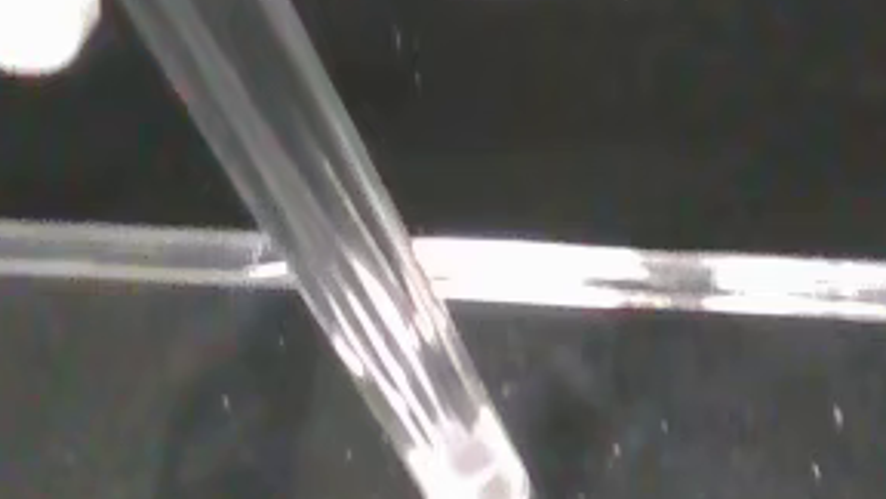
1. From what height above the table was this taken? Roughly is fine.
265 mm.
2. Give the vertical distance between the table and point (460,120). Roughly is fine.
0 mm.
